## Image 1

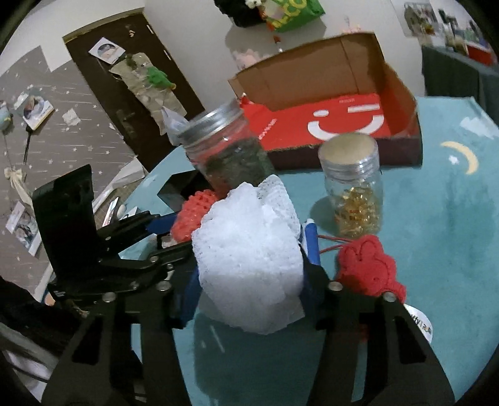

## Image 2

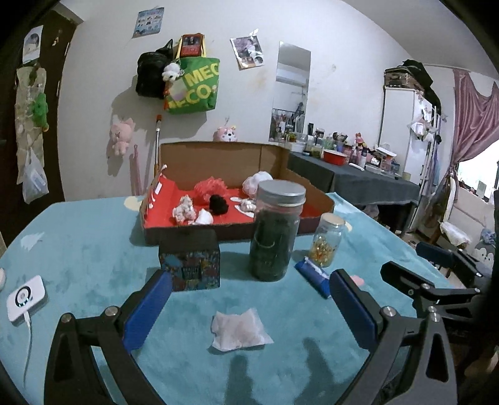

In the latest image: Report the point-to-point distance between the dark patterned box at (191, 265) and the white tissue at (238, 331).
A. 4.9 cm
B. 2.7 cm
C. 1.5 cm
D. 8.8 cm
D
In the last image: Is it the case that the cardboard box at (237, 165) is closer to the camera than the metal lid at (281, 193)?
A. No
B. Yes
A
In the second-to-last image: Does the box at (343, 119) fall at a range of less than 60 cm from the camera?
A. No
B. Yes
B
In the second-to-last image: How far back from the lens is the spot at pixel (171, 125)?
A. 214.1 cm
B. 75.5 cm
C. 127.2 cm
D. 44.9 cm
C
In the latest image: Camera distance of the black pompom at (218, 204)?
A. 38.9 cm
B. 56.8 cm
A
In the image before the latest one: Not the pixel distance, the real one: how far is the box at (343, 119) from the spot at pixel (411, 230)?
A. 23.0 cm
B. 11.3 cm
A
